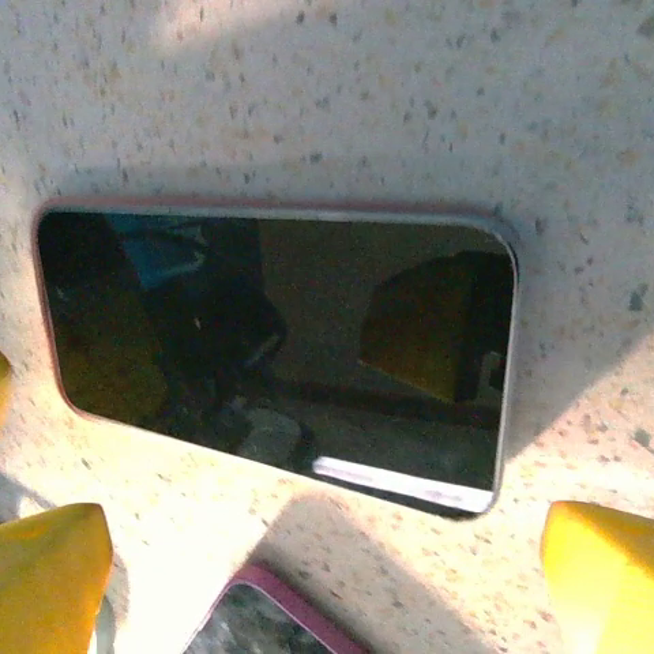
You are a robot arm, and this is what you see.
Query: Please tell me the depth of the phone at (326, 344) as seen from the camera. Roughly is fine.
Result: about 14 cm
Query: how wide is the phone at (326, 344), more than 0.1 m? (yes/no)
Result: no
